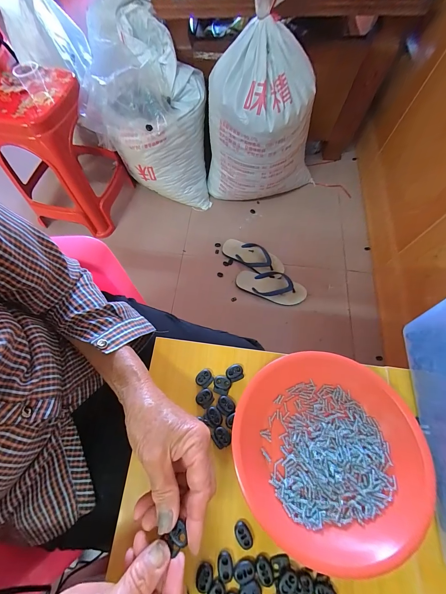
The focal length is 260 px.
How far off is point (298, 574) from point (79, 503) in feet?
0.85

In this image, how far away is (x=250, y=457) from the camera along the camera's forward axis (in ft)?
0.97

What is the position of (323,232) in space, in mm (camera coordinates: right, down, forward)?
(357, -240, 981)

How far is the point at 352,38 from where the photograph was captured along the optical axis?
835mm

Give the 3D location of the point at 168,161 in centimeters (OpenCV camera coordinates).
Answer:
(-19.4, -46.7, 85.7)

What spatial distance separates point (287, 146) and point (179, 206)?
45.2cm

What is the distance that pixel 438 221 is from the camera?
69.1cm

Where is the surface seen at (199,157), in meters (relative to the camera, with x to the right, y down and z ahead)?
(-0.095, -0.522, 0.940)

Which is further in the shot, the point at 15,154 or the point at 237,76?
the point at 15,154

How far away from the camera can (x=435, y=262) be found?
2.274ft

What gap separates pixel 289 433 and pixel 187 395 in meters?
0.13

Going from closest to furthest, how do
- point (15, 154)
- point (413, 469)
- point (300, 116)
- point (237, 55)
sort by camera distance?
point (413, 469) → point (237, 55) → point (300, 116) → point (15, 154)

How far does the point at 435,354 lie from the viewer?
0.31m

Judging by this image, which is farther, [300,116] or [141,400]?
[300,116]

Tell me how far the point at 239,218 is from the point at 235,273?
9.57 inches

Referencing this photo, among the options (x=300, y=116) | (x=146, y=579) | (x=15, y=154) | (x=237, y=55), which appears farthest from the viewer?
(x=15, y=154)

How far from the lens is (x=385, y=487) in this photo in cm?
29.1

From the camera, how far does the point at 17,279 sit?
24.7 cm

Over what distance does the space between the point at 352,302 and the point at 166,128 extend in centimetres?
80.5

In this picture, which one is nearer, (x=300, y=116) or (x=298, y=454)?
(x=298, y=454)

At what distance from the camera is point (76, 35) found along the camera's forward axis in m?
0.85

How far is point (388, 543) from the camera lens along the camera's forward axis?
262 mm

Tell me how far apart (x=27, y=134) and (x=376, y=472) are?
40.09 inches
